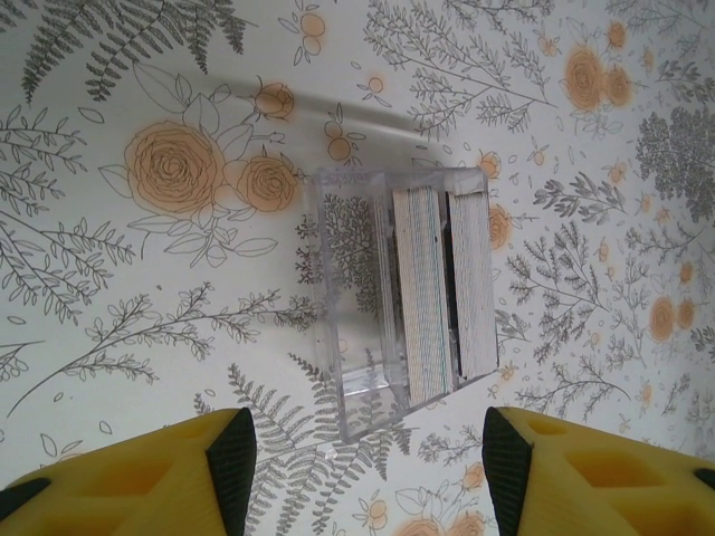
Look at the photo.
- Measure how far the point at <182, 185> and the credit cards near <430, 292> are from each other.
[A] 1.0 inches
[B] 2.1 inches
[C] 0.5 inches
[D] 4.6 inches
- D
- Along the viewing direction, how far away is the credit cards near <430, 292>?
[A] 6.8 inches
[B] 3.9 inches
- A
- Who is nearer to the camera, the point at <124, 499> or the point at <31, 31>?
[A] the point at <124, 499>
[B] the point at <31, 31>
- A
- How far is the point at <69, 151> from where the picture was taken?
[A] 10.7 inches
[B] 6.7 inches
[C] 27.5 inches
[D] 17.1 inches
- B
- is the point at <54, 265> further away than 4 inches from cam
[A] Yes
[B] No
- A
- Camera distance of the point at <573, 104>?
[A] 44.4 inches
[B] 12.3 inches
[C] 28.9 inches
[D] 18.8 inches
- B
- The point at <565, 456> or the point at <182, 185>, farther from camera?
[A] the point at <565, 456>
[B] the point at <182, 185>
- B
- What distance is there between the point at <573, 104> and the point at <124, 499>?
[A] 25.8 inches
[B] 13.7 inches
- B
